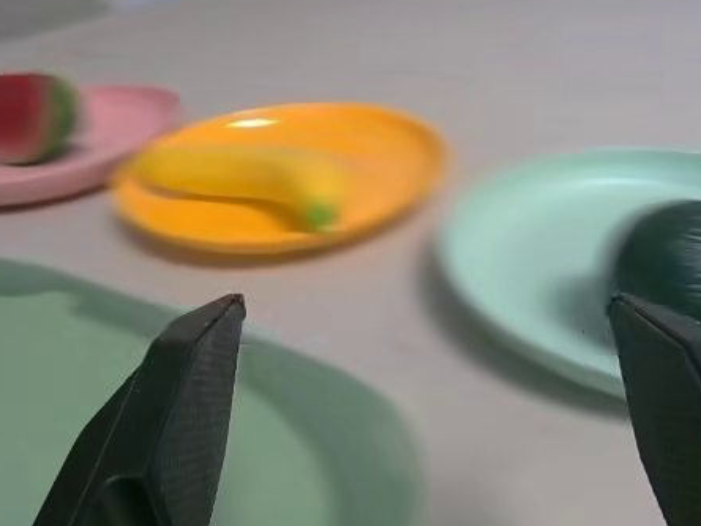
**Question:** Give the depth of pixel (531, 177) relative to the camera.
**Answer:** It's about 30.5cm away.

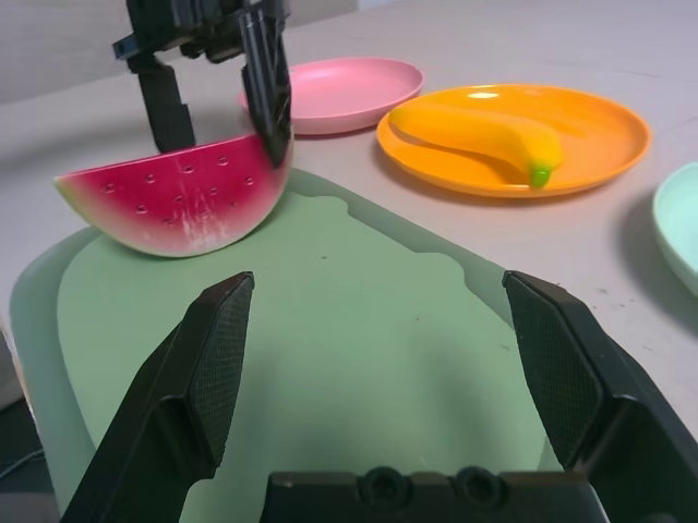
**Question:** Give the depth of pixel (48, 57) relative to the camera.
**Answer:** It's about 77.4cm away.

